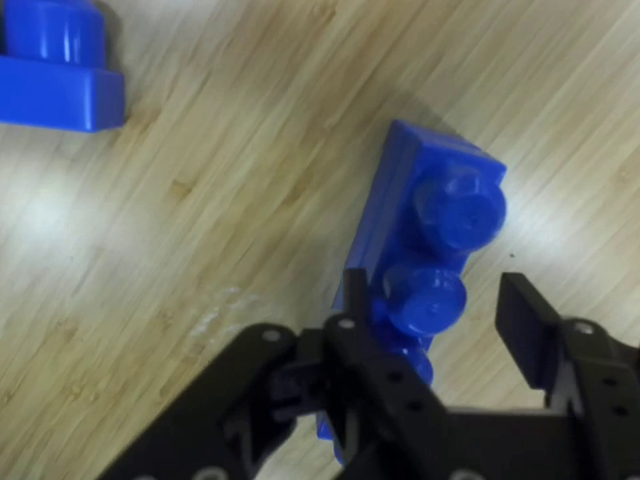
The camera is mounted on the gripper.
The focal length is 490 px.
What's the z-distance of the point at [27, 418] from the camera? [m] 0.229
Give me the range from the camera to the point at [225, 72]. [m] 0.176
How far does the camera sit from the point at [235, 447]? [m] 0.093
